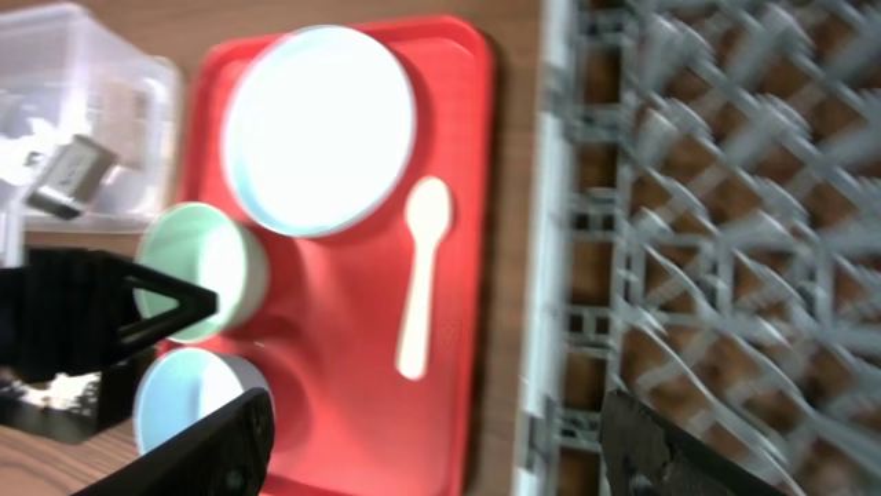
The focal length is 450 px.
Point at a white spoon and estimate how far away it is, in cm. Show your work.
Pixel: (420, 276)
Edges: (417, 380), (431, 176)
Span in pixels = √((431 − 417)² + (380 − 176)²) = 204 px
Physical span ≈ 16.0 cm
Distance from the camera = focal length × physical span / span in pixels = 450 × 16.0 / 204 = 35.3 cm
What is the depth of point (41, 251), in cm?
21.6
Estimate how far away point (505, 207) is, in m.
0.343
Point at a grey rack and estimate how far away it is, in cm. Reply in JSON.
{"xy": [716, 207], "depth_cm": 29.1}
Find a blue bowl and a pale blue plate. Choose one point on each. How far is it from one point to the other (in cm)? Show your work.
Blue bowl: pixel (193, 400), depth ≈ 41.0 cm
Pale blue plate: pixel (320, 131), depth ≈ 39.7 cm
Offset in the image plane ≈ 27.3 cm
Depth offset = 41.0 − 39.7 = 1.3 cm
Distance = √(offset in the image plane² + depth offset²) = √(27.3² + 1.3²) = 27.3 cm
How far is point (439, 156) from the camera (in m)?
0.363
